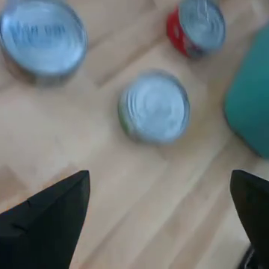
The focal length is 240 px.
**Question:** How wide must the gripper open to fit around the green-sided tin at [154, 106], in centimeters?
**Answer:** About 8.9 cm

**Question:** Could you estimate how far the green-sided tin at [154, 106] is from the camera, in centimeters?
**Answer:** About 28.2 cm

